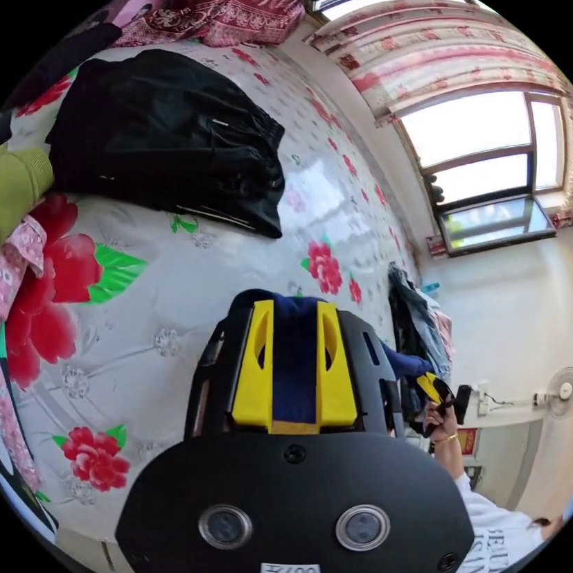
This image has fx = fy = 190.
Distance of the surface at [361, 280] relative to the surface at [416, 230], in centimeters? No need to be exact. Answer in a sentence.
A straight line from the surface at [416, 230] to the surface at [361, 280] would be 176 cm long.
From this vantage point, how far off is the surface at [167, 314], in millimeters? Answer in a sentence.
The estimated depth of the surface at [167, 314] from the camera is 192 mm.
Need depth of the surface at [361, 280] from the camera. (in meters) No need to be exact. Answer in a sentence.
The surface at [361, 280] appears at a camera distance of 0.59 m.
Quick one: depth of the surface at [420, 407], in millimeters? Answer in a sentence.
The distance between the lens and the surface at [420, 407] is 644 mm.
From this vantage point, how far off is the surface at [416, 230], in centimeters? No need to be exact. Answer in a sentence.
Measured from the camera, the surface at [416, 230] is 177 cm away.
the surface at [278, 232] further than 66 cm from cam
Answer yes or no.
no
